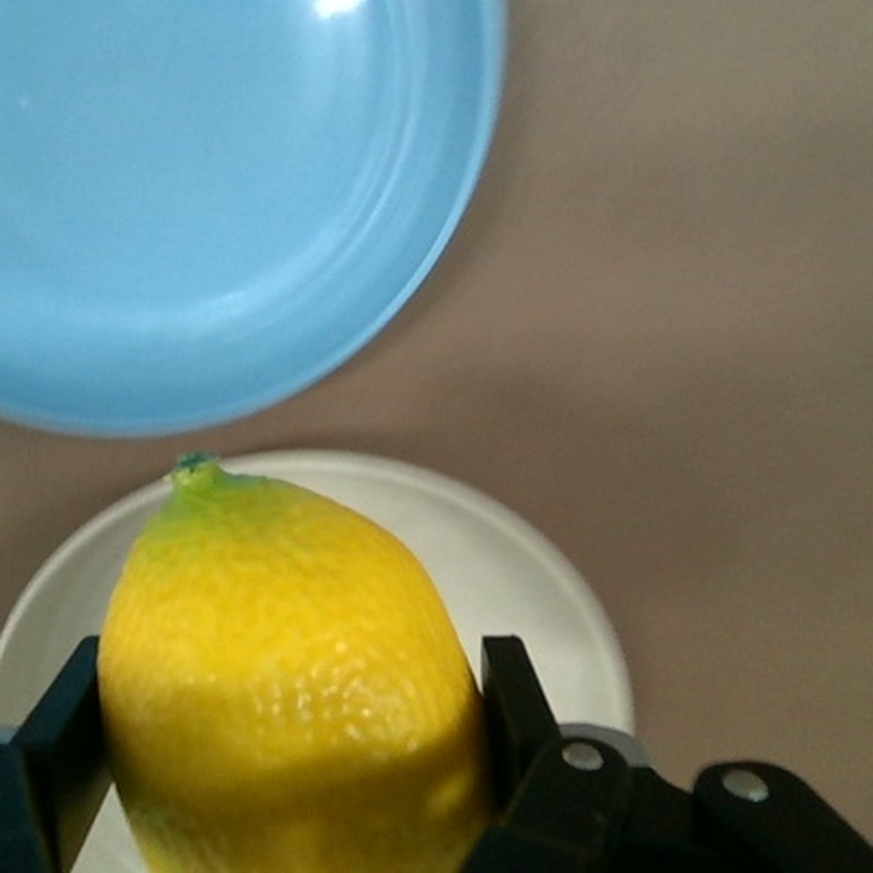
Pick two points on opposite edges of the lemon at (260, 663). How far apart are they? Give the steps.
Physical span ≈ 5.8 cm
Edge pixels: (100, 663), (466, 663)
Apparent span = 466 - 100 = 366 px
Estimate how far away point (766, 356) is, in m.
0.248
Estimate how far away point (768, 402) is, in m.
0.251
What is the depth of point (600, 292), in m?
0.242
